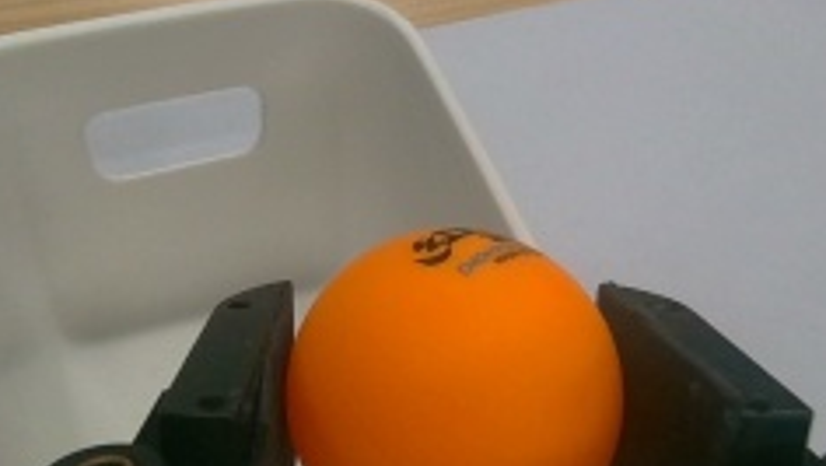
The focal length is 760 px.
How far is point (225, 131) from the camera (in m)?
0.271
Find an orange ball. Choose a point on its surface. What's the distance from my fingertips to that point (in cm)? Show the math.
Where the fingertips would meet: pixel (435, 350), depth ≈ 11.2 cm
Orange ball: pixel (453, 383), depth ≈ 8.3 cm
Ahead = object depth − fingertip depth = 8.3 − 11.2 = -2.9 cm
Right of the fingertips ≈ -0.1 cm
Down from the fingertips ≈ 0.3 cm
Distance = √(ahead² + right² + down²) = √((-2.9)² + (-0.1)² + 0.3²) = 2.9 cm
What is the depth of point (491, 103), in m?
0.291
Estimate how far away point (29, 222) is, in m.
0.178
